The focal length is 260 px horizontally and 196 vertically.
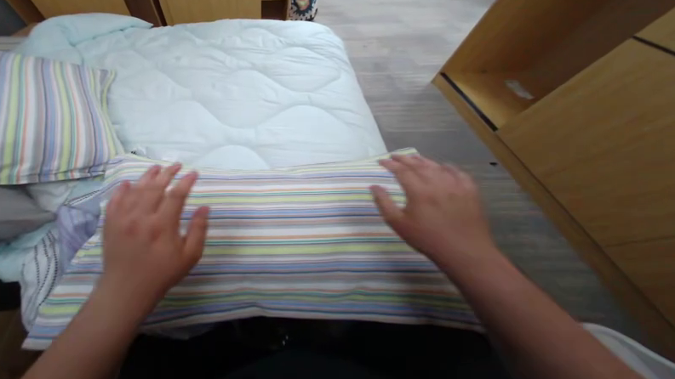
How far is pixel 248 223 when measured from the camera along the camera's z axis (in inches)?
16.34

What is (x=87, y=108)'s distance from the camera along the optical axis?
48.8 cm

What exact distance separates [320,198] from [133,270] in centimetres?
31.0

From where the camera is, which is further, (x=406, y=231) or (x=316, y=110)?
(x=316, y=110)

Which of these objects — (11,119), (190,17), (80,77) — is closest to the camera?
(11,119)

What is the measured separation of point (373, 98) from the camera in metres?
1.599

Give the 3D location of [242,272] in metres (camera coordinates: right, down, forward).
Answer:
(-0.144, 0.168, 0.425)

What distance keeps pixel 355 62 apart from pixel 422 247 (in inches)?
74.62

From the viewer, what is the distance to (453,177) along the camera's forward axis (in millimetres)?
405

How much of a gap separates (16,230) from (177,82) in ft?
2.421

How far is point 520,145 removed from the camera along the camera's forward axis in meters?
1.412

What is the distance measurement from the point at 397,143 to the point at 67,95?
4.614ft

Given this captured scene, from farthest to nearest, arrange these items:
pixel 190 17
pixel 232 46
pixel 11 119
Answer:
pixel 190 17 → pixel 232 46 → pixel 11 119

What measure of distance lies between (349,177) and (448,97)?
4.652 feet

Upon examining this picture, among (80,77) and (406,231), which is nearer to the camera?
(406,231)

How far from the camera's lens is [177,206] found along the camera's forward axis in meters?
0.250

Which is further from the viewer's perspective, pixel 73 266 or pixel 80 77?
pixel 80 77

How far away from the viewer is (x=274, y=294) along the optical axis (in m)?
0.456

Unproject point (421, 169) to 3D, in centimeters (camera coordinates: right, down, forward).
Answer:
(10.1, -3.9, 40.2)

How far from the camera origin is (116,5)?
3.420ft

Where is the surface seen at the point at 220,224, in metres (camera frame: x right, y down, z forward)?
(-0.175, 0.077, 0.400)

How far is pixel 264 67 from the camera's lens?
0.891 metres

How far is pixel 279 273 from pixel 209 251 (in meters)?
0.116
